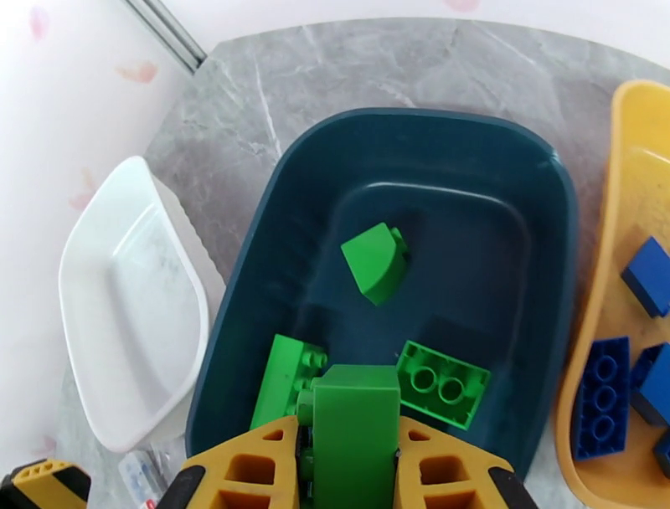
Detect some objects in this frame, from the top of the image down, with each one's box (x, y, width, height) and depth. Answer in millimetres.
dark teal plastic bin: [186, 109, 392, 369]; 207 mm
white plastic container: [59, 157, 166, 296]; 296 mm
blue toy block: [571, 337, 59, 123]; 127 mm

